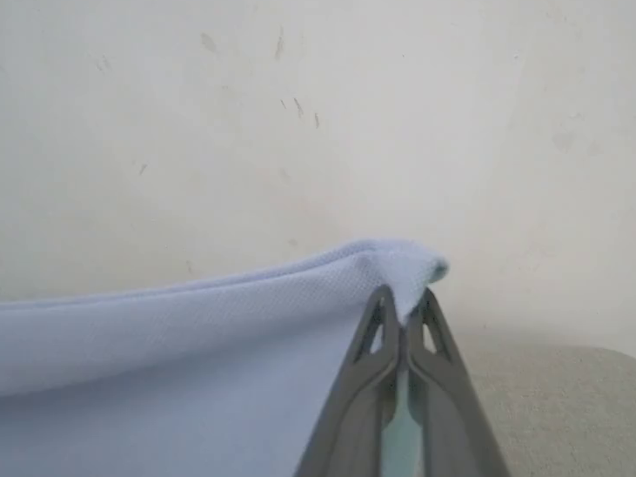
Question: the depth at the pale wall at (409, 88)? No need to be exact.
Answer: About 43 centimetres.

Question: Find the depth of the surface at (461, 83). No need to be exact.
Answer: 42 centimetres from the camera.

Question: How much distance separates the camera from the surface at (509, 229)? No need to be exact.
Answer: Roughly 49 centimetres from the viewpoint.

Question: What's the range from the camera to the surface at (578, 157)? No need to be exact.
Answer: 44 centimetres.

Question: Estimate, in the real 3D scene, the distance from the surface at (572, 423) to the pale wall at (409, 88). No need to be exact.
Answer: Straight line: 36 centimetres.

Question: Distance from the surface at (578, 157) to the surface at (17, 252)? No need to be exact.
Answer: My estimate is 66 centimetres.

